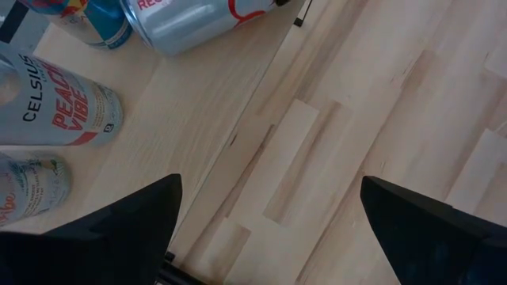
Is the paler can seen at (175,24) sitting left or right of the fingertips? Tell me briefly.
Left, I think.
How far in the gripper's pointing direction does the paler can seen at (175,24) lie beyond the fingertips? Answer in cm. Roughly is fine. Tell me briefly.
About 11 centimeters.
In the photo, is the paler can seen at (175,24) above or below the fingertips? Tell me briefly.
In the photo, the paler can seen at (175,24) is above the fingertips.
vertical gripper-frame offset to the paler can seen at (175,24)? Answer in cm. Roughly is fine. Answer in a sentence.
You need 7 centimeters up.
